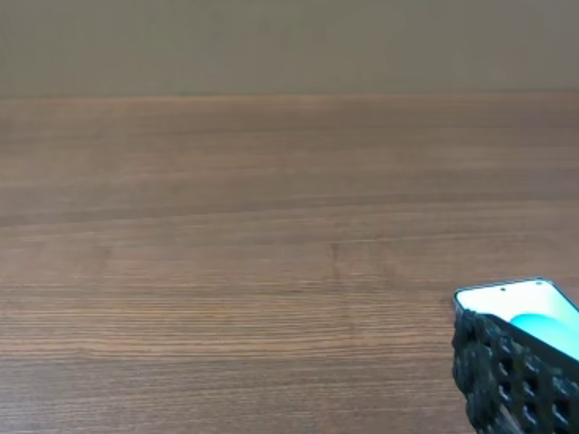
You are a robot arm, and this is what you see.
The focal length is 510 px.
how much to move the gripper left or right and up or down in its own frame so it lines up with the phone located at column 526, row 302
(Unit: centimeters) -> Right: 19 centimeters, down: 15 centimeters
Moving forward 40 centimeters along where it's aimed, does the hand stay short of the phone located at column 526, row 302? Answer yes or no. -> No
